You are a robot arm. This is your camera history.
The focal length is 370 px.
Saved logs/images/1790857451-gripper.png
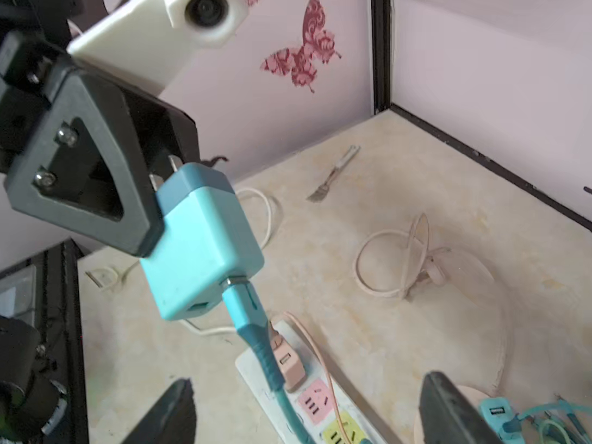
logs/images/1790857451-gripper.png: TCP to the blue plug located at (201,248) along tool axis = 2 in.
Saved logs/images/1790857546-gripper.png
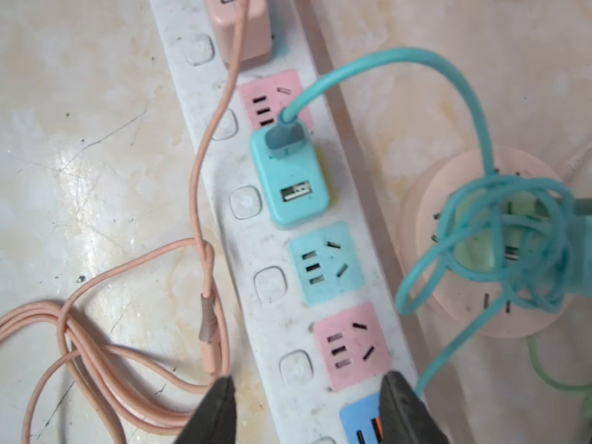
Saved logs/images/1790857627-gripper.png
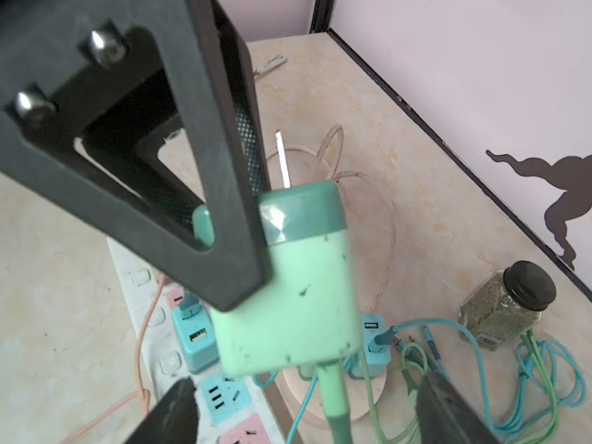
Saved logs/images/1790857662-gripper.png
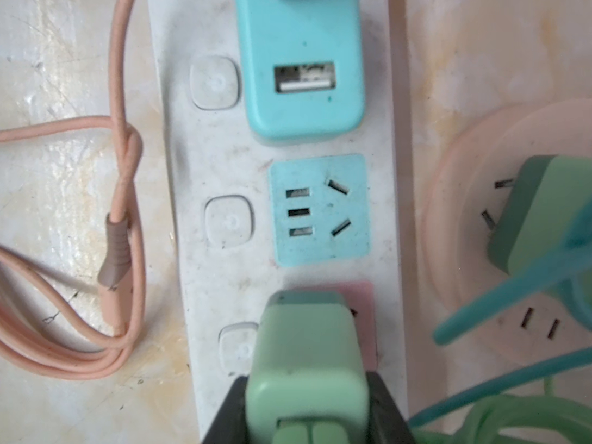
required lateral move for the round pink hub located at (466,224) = Right.
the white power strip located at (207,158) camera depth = 5 in.
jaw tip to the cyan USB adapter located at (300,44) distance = 3 in.
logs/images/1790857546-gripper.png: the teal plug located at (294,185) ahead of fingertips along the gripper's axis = 3 in.
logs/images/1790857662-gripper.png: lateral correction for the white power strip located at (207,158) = Left.
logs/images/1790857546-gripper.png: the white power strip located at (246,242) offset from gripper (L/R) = 1 in to the left.
